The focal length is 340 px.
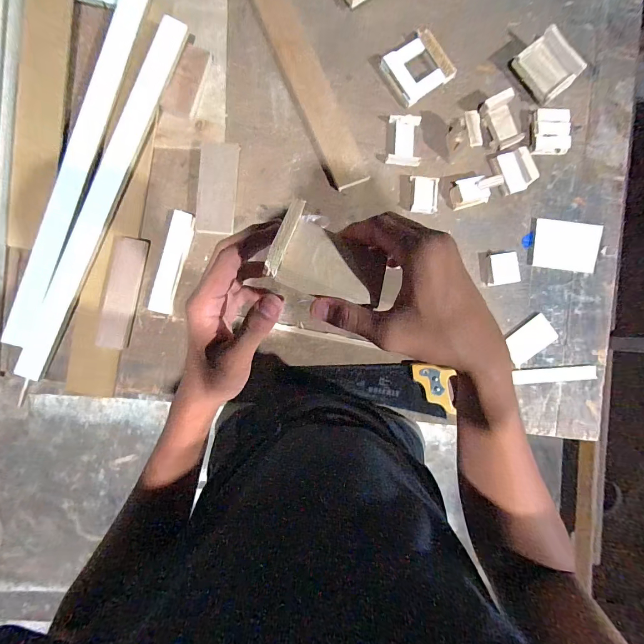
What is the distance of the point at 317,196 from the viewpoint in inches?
27.19

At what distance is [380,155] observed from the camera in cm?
69.0

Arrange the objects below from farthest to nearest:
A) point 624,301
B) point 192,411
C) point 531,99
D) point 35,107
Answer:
1. point 624,301
2. point 531,99
3. point 35,107
4. point 192,411

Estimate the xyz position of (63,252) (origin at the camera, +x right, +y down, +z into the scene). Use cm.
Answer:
(-49.3, -13.2, 64.3)

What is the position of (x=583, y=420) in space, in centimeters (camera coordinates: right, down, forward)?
(53.4, 20.1, 69.2)

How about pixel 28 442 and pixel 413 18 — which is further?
pixel 28 442

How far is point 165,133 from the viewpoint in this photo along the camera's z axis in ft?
2.19

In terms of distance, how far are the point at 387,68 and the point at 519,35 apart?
0.30 meters

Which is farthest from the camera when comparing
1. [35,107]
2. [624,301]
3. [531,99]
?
[624,301]

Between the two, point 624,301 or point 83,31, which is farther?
point 624,301

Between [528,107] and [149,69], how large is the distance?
757mm

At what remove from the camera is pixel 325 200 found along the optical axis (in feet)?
2.27

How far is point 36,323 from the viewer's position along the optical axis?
0.64m

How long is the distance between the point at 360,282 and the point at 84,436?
1.61 m

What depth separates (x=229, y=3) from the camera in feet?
2.23

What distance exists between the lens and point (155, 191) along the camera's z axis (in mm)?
673

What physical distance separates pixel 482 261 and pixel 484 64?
1.405ft

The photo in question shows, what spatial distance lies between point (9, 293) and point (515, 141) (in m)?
1.03

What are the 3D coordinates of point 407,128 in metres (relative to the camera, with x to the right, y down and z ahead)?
(0.174, -0.393, 0.687)

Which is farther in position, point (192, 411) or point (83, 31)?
point (83, 31)

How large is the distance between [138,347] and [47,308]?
0.580ft

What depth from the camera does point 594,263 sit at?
0.70 m

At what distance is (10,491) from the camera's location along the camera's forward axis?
4.441 ft
